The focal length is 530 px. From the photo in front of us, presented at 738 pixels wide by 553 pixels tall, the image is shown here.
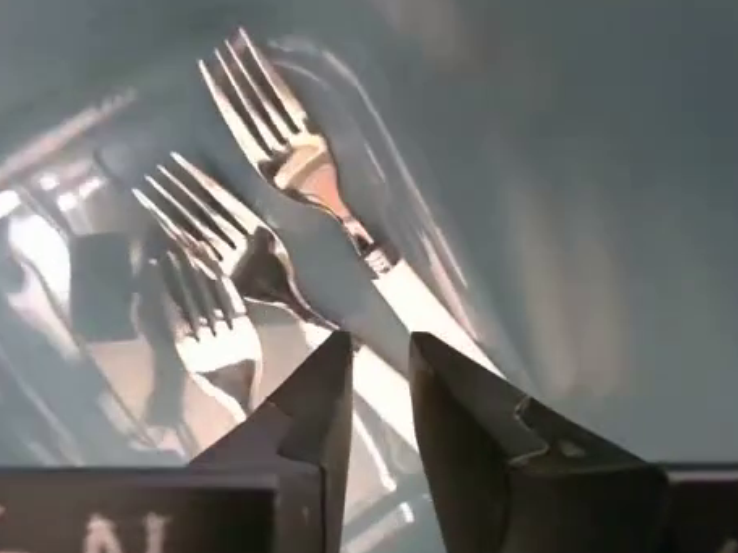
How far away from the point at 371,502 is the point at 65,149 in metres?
0.16

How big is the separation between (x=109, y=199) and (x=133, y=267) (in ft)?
0.07

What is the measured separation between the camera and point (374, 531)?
19.4 cm

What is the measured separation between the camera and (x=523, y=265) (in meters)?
0.19

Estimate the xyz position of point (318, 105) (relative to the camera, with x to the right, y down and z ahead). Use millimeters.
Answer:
(-17, -56, 171)

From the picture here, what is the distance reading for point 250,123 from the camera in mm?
165

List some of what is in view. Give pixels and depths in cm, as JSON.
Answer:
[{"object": "silver forks", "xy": [258, 262], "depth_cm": 17.0}]

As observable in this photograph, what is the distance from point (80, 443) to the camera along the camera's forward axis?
6.38 inches

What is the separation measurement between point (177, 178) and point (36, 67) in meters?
0.05

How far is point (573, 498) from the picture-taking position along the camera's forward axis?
2.02 inches

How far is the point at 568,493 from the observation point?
0.05 metres

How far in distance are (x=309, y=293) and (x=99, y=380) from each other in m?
0.07

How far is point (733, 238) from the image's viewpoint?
19.7 cm

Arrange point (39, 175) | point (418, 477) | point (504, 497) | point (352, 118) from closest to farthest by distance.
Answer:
1. point (504, 497)
2. point (39, 175)
3. point (352, 118)
4. point (418, 477)

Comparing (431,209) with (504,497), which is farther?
(431,209)

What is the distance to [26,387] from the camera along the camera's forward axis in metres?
0.16

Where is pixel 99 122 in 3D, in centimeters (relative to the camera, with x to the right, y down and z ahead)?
(-8.1, -4.6, 15.2)

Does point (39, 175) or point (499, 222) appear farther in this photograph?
point (499, 222)
